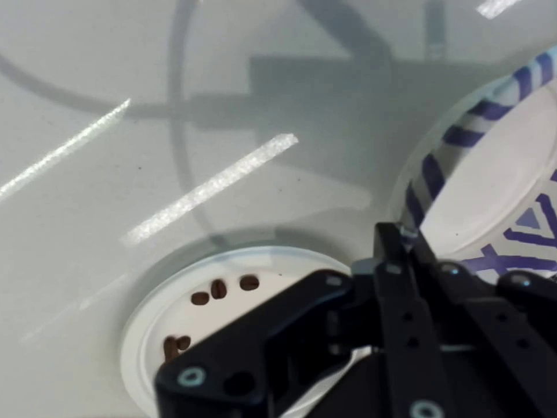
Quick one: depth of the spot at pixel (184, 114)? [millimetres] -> 185 mm.
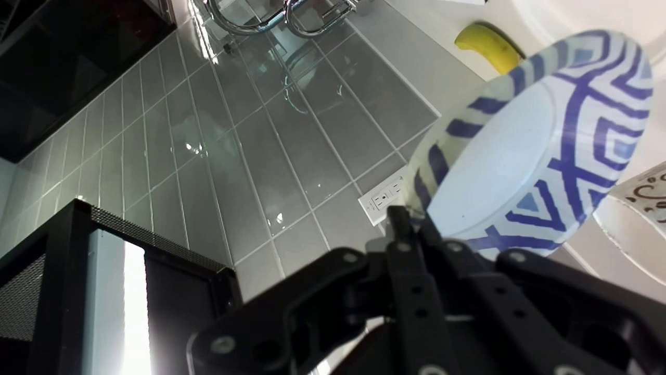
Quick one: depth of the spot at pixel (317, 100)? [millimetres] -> 949 mm.
